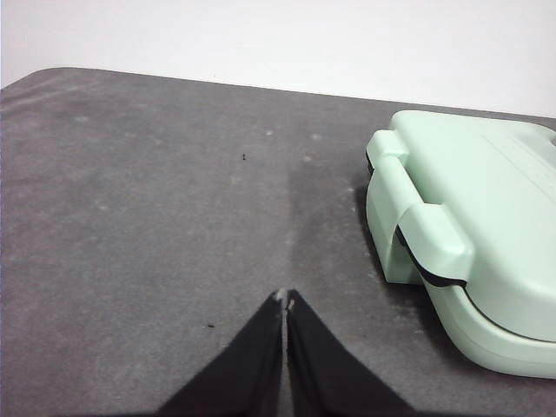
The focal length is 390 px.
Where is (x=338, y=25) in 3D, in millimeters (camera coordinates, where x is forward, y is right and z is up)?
(647, 88, 300)

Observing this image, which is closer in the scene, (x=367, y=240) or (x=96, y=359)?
(x=96, y=359)

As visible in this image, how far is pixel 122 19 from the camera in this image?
633mm

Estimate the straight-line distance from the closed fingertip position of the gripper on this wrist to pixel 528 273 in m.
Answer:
0.14

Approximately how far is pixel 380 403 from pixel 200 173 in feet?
1.22

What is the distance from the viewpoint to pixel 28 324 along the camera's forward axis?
241 millimetres

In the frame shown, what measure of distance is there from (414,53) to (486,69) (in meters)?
0.13

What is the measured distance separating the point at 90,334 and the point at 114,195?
0.16m

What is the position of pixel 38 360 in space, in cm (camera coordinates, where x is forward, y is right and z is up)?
(22.2, -13.8, -8.5)

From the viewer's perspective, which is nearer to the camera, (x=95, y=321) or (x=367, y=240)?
(x=95, y=321)

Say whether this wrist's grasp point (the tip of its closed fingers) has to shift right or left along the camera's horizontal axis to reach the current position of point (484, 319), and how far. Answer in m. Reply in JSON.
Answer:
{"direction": "right", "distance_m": 0.106}

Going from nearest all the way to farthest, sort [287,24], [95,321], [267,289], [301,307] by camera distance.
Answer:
[301,307] → [95,321] → [267,289] → [287,24]

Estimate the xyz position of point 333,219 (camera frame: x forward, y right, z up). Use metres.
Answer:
(0.372, 0.046, -0.010)

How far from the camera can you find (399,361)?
0.812 feet

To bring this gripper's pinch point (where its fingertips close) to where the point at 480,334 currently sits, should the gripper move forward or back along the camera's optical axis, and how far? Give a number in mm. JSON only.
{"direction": "forward", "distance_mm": 91}

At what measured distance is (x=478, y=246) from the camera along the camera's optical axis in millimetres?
219

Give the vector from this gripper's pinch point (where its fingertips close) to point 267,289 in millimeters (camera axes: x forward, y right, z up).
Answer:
(163, -14, -29)

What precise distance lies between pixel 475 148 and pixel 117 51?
1.931 feet

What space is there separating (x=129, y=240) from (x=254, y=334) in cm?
25.2

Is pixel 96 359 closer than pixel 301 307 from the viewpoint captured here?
No

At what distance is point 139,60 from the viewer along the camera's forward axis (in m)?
0.67

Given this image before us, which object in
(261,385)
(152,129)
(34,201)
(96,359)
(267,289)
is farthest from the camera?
(152,129)

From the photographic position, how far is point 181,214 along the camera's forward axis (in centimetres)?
35.2

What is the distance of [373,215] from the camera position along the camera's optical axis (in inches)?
13.07

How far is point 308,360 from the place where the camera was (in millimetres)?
81

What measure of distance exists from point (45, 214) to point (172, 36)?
0.43 metres

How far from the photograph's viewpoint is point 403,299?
0.961 feet
